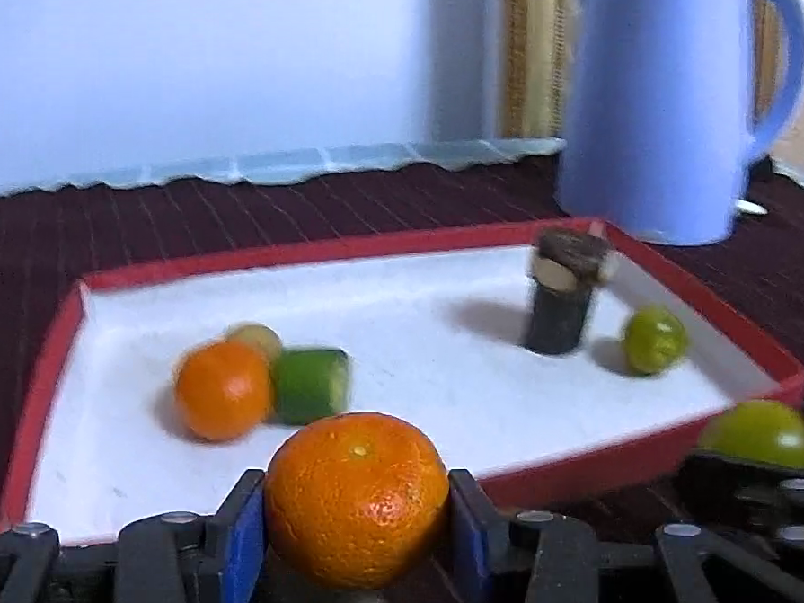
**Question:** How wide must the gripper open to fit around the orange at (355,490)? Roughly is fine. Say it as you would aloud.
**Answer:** four centimetres

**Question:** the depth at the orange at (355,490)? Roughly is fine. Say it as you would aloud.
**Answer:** thirteen centimetres

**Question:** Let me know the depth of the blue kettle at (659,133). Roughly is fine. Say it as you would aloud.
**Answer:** forty-three centimetres

